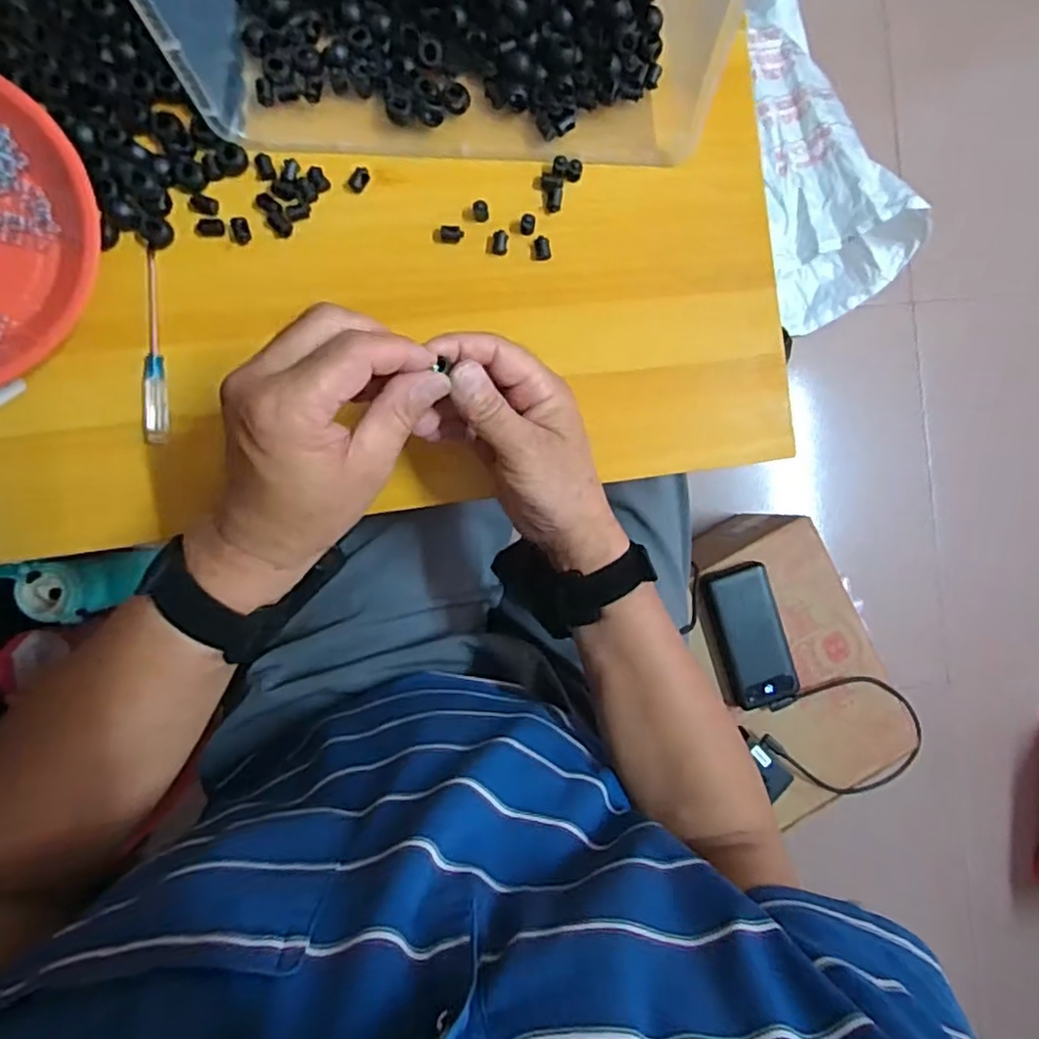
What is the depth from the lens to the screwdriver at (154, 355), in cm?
41.0
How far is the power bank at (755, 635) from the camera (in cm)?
74.4
